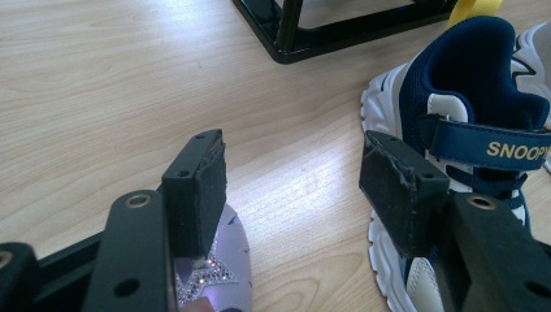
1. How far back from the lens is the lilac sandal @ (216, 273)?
I'd estimate 135 millimetres.
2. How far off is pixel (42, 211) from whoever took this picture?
That's 182 millimetres.
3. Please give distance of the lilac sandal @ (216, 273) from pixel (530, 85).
I'd say 342 millimetres.
